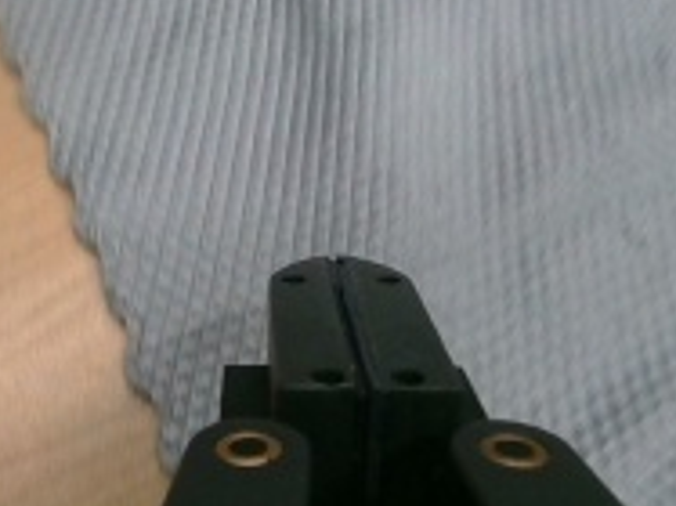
Operator: Is the spot at pixel [381, 410] farther from the camera than the spot at pixel [515, 106], or is it the other way around?
Robot: the spot at pixel [515, 106]
Operator: Given the spot at pixel [265, 34] and the spot at pixel [316, 449], return the one closer to the camera.
Robot: the spot at pixel [316, 449]
Operator: Quick one: depth of the cloth seen at [580, 117]?
Robot: about 14.8 centimetres
